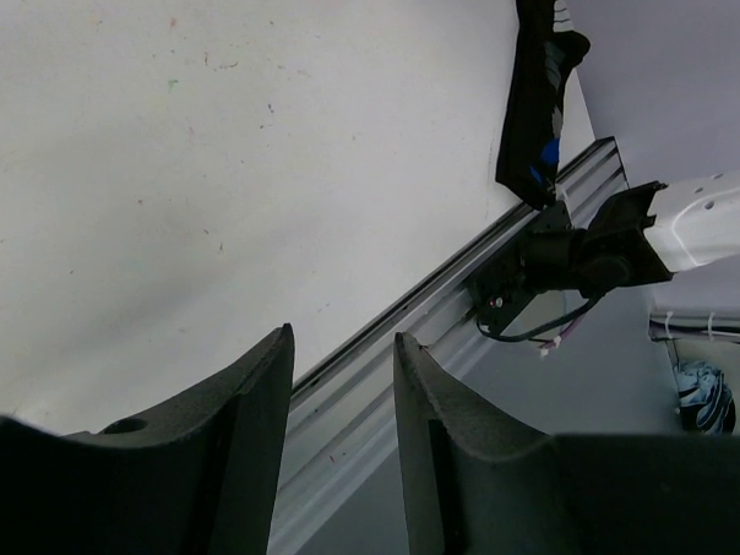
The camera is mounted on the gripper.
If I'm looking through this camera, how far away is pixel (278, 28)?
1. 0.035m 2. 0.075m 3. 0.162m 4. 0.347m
4
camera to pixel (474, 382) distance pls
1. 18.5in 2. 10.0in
1
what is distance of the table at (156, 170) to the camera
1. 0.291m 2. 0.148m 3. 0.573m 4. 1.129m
1
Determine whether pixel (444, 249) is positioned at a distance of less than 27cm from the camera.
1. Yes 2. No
2
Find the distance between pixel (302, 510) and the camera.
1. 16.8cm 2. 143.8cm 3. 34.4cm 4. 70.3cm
3
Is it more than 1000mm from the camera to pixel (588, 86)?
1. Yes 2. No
2
